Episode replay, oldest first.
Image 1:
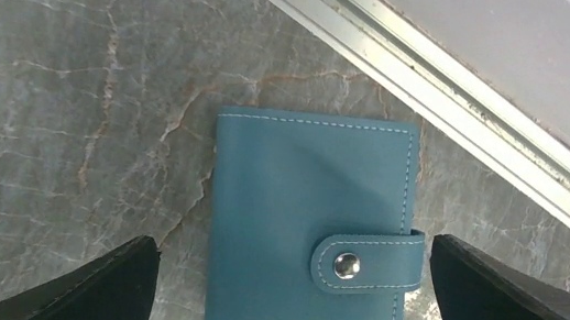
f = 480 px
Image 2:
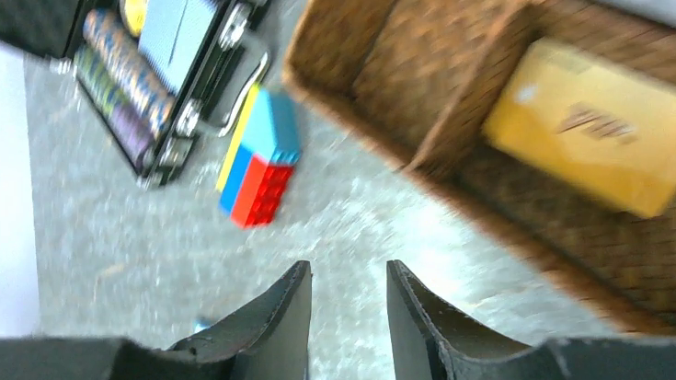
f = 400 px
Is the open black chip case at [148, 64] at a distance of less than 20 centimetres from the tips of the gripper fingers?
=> No
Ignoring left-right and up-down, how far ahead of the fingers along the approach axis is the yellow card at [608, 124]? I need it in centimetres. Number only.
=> 8.1
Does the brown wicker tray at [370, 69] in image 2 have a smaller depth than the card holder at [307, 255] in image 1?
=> No
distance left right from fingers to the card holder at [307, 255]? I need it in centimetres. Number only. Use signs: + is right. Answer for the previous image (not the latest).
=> 0.5
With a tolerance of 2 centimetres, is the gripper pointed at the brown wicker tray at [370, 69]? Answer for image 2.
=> No
